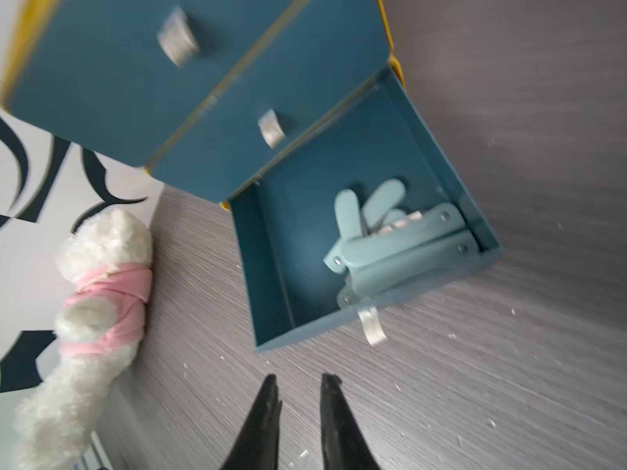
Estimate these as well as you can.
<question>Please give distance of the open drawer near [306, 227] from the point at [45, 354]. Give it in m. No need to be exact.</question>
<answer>~0.52 m</answer>
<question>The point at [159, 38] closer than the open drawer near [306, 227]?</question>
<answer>Yes</answer>
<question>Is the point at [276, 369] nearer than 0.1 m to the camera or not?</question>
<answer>No</answer>
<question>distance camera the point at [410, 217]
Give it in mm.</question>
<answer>~220 mm</answer>
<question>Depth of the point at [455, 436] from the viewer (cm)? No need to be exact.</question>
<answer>~19 cm</answer>
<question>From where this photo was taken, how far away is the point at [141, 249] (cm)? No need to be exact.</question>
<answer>~39 cm</answer>
